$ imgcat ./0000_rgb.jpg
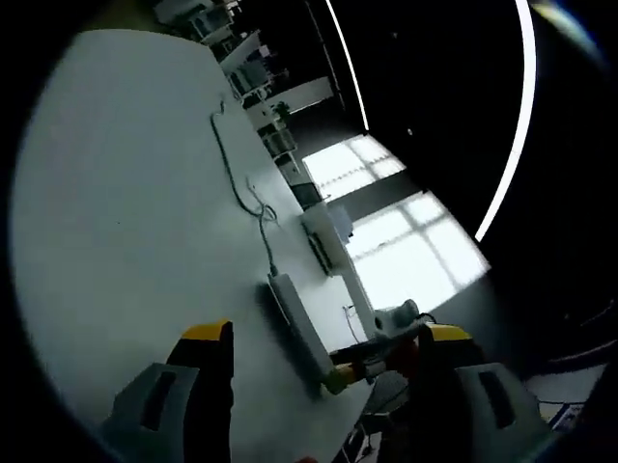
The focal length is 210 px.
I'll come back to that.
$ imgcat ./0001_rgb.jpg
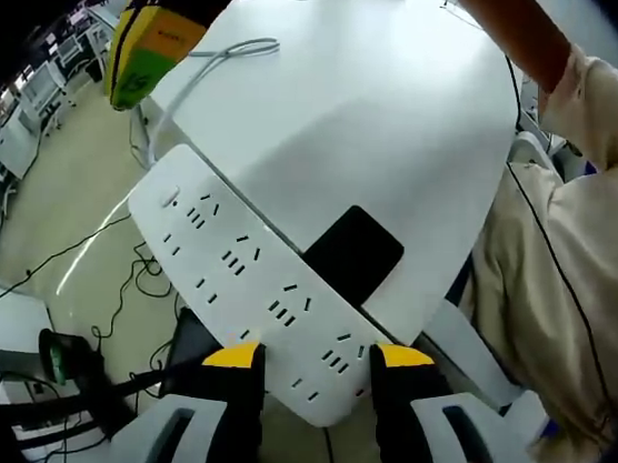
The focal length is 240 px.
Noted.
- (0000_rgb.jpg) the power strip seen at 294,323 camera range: 0.3 meters.
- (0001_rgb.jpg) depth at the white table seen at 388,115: 0.2 meters.
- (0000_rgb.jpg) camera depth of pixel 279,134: 2.9 meters.
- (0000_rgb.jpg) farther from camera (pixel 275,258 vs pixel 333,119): Pixel 333,119.
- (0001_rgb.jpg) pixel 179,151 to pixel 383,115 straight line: 0.2 meters.
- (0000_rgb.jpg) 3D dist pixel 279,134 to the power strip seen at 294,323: 3.2 meters.
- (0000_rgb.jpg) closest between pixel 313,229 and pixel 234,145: Pixel 234,145.
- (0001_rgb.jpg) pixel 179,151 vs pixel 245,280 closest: Pixel 245,280.
